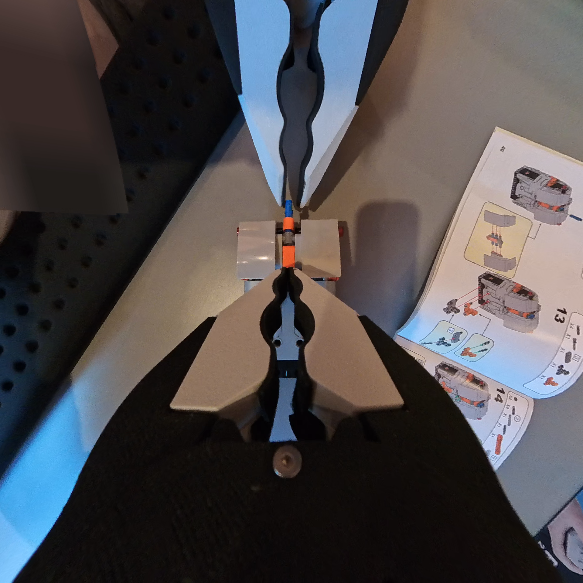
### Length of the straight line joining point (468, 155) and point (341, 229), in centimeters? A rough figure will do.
~13cm

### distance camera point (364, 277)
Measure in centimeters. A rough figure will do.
~21cm

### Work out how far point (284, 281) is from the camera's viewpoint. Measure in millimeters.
~128mm

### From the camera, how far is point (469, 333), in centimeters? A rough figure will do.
~19cm

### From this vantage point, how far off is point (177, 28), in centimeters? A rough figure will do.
~18cm

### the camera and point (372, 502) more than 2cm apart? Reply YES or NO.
YES

